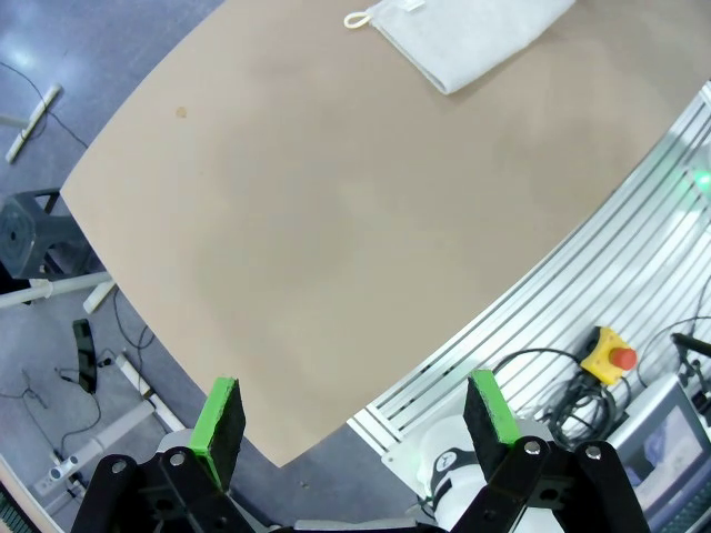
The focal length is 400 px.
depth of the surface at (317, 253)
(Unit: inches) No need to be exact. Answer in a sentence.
The distance between the lens and the surface at (317, 253) is 21 inches.
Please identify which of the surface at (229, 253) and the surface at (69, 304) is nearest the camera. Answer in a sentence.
Between the surface at (69, 304) and the surface at (229, 253), the nearer to the camera turns out to be the surface at (229, 253).
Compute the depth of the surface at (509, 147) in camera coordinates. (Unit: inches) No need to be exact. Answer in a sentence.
The surface at (509, 147) lies at roughly 19 inches from the camera.
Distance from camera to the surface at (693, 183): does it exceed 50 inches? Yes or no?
No.
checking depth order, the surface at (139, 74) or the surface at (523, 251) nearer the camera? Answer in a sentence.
Out of the surface at (139, 74) and the surface at (523, 251), closest to the camera is the surface at (523, 251).
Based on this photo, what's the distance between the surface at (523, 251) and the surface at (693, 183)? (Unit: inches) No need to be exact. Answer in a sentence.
Measured in 3D, the distance from the surface at (523, 251) to the surface at (693, 183) is 19 inches.
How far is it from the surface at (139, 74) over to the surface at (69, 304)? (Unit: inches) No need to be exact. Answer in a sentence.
From the surface at (139, 74) to the surface at (69, 304) it is 42 inches.
